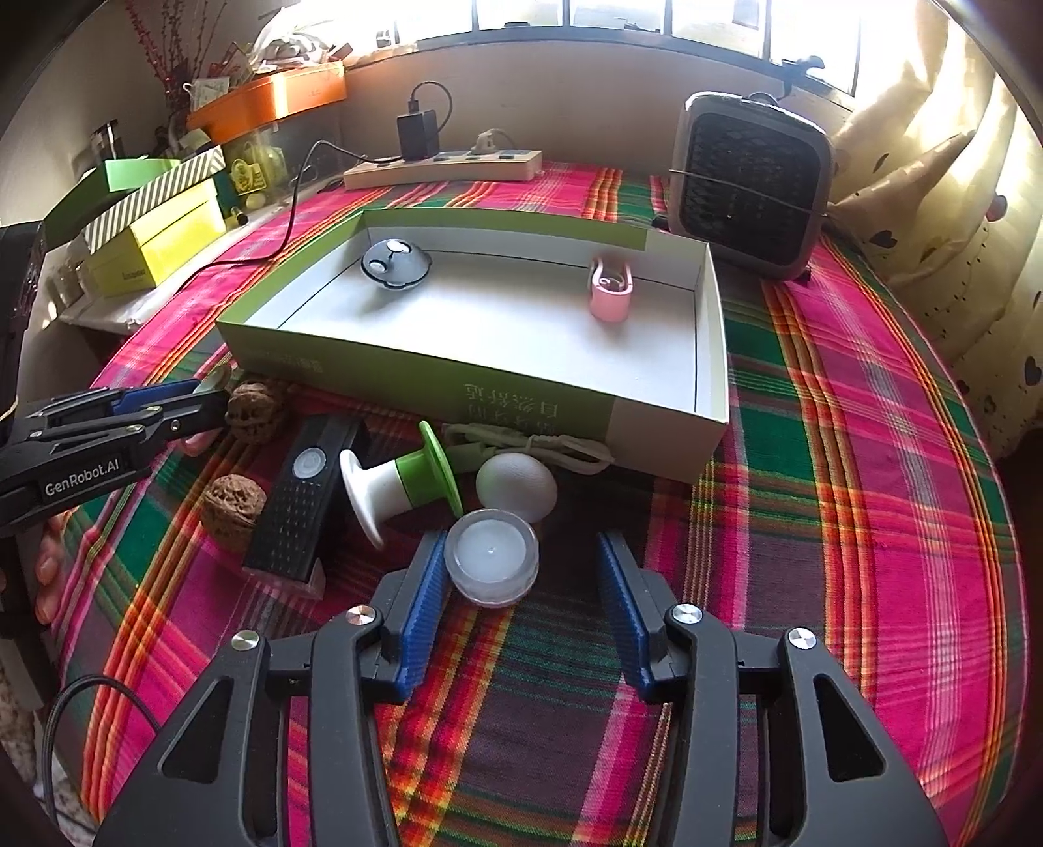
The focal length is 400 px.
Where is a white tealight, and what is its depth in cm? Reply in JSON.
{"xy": [490, 548], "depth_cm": 10.6}
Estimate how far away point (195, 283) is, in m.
0.291
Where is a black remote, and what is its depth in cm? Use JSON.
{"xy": [287, 542], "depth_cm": 10.5}
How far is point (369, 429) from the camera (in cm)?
16.0
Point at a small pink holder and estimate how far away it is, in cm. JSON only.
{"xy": [610, 289], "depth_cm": 19.9}
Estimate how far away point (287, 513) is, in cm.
11.1
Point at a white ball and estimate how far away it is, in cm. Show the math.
Position in the image: (515, 483)
Edges: (478, 470), (556, 499)
Size in pixels = √((556 - 478)² + (499 - 470)²) = 83 px
Physical size ≈ 2.5 cm
Distance from the camera = focal length · physical size / size in pixels = 400 · 2.5 / 83 = 12.0 cm
